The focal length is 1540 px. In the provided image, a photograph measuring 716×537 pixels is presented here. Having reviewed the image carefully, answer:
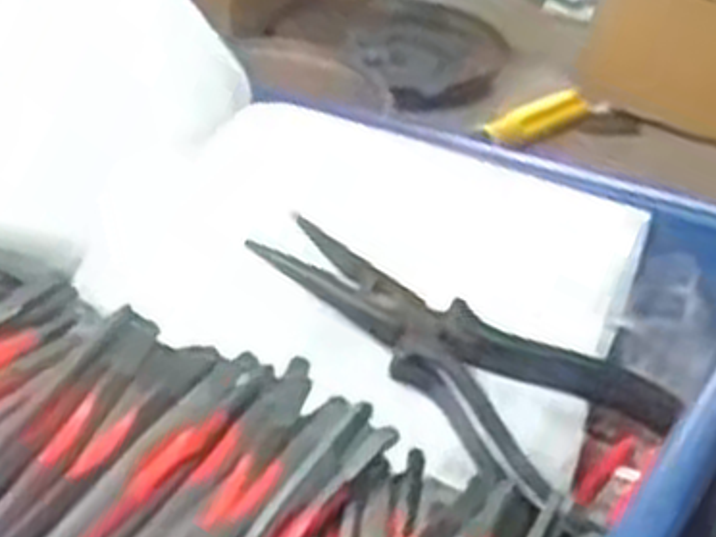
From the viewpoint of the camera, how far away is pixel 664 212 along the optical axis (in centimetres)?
52.2

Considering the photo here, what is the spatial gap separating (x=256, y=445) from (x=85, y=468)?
0.153 ft

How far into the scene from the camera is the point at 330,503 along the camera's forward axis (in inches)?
15.67

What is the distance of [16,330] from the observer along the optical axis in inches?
17.84

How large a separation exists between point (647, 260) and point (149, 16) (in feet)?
0.622

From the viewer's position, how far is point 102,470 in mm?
412

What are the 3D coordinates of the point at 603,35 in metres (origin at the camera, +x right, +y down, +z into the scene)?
(0.111, -0.106, 0.707)

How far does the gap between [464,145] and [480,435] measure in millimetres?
118

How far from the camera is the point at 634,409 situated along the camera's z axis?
51.0 centimetres

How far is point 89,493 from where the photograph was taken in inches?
16.09

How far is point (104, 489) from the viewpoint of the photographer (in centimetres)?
40.9

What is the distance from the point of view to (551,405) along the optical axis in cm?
50.1

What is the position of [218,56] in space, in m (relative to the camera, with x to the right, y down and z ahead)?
(-0.049, -0.075, 0.540)

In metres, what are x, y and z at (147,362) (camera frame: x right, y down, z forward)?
(-0.061, 0.027, 0.442)

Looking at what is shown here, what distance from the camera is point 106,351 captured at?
0.444 meters
